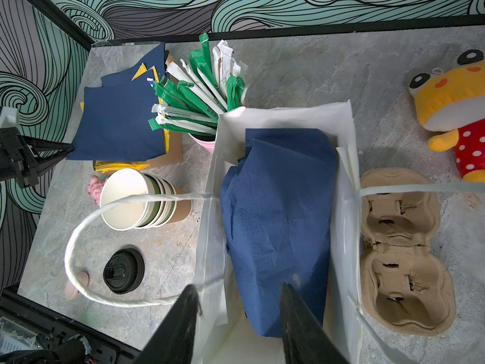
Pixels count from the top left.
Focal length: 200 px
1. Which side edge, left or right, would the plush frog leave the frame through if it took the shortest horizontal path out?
Right.
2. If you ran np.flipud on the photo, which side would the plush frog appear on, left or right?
Right.
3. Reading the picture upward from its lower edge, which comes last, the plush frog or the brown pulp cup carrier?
The plush frog.
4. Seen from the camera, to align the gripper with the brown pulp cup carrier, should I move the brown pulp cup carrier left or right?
Left.
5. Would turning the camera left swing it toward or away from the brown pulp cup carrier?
Away from.
